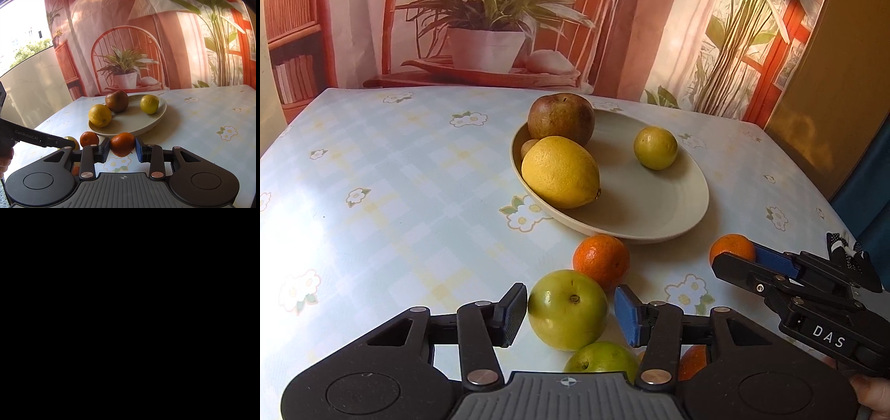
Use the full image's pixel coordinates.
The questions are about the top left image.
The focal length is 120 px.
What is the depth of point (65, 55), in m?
0.69
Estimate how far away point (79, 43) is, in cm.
61.0
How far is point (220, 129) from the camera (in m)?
0.17
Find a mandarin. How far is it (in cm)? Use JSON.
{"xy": [122, 144], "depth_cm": 12.8}
